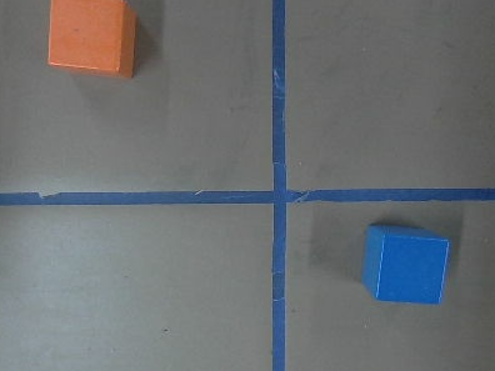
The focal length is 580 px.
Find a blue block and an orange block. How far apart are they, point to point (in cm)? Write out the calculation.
Blue block: pixel (406, 259), depth ~ 42.1 cm
Orange block: pixel (93, 28), depth ~ 39.0 cm
Gap across the image ~ 27.1 cm
Depth gap = 42.1 - 39.0 = 3.1 cm
Total distance = sqrt(gap across the image**2 + depth gap**2) = sqrt(27.1**2 + 3.1**2) = 27.3 cm
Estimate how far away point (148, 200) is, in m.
0.46
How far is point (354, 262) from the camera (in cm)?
46.9
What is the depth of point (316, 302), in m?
0.47
